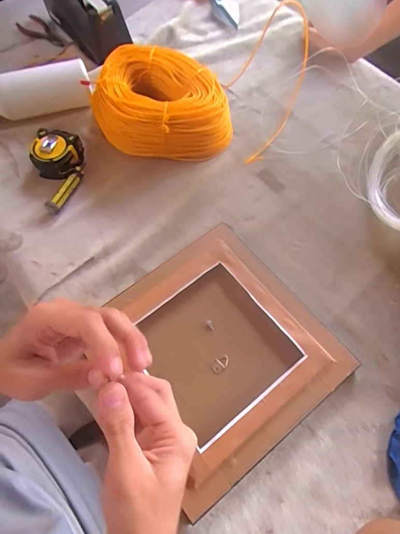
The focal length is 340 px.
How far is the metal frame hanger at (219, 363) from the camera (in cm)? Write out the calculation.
Edge pixels: (228, 356), (212, 371)
True span ≈ 2.6 cm
Apparent span = √((228 - 212)² + (371 - 356)²) = 22 px
Distance from the camera = focal length · true span / apparent span = 340 · 2.6 / 22 = 40.2 cm
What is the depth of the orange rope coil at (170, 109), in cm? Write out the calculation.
Edge pixels: (90, 102), (228, 102)
True span ≈ 21.7 cm
Apparent span = 228 - 90 = 138 px
Distance from the camera = focal length · true span / apparent span = 340 · 21.7 / 138 = 53.5 cm
